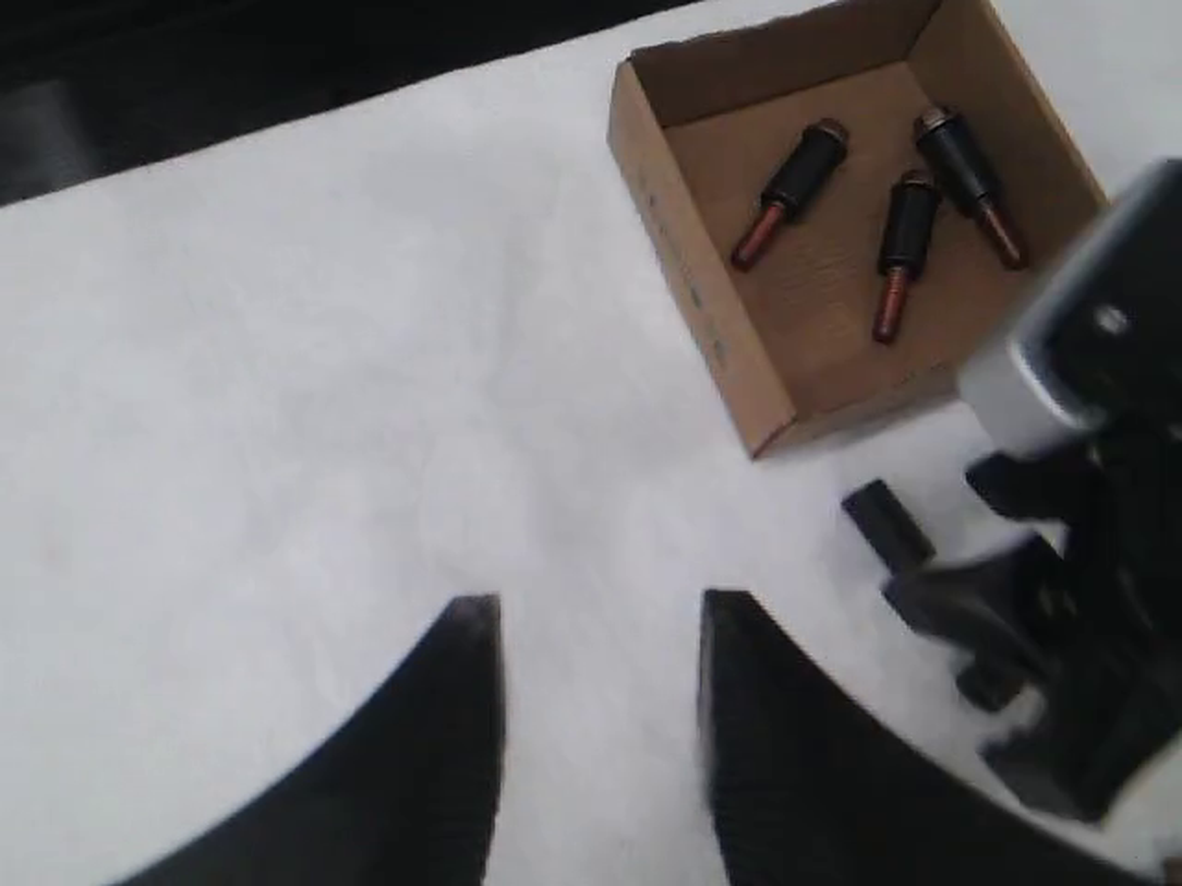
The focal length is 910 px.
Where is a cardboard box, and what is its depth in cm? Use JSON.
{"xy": [711, 109], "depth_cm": 37.7}
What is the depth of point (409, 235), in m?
0.355
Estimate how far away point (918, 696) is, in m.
0.322
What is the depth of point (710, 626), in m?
0.105
